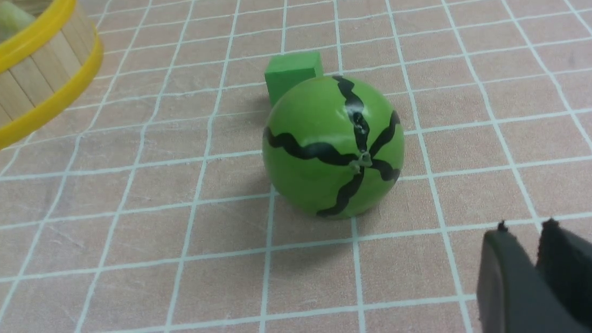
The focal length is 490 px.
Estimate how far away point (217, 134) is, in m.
0.354
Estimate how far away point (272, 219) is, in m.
0.292
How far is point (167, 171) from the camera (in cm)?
33.5
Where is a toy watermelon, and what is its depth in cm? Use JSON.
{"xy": [333, 147], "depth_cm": 23.2}
